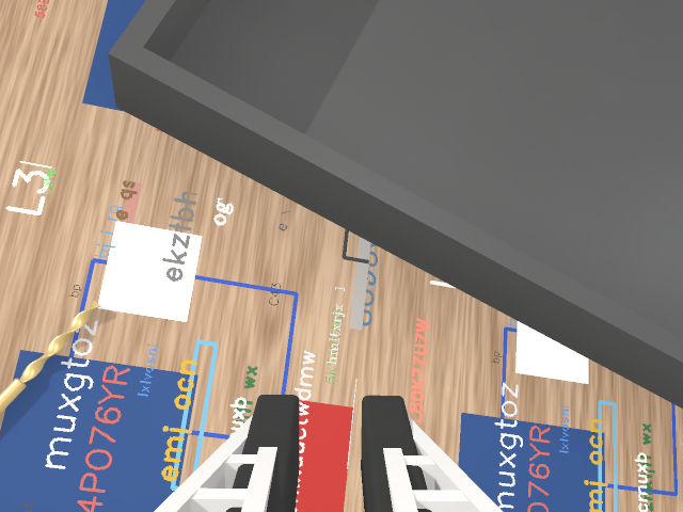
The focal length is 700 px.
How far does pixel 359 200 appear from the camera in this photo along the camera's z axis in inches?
9.38

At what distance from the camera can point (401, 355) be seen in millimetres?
256

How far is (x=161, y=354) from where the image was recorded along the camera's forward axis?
23.7 cm

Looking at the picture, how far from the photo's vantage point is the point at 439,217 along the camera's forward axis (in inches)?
9.24

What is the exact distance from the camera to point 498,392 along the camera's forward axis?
10.29 inches

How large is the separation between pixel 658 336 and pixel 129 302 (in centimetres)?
18.1

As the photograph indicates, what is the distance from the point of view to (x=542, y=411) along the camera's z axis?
0.864ft

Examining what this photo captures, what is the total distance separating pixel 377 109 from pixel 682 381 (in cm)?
15.1

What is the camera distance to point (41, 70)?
254mm

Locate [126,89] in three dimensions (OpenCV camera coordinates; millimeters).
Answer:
(-74, -57, 240)

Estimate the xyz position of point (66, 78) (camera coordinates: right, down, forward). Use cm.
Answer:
(-10.1, -6.5, 25.6)

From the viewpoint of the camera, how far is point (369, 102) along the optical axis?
0.915 ft

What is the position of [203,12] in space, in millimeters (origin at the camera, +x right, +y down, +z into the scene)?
(-54, -95, 273)

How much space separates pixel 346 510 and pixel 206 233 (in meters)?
0.11

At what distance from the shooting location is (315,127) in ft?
0.89
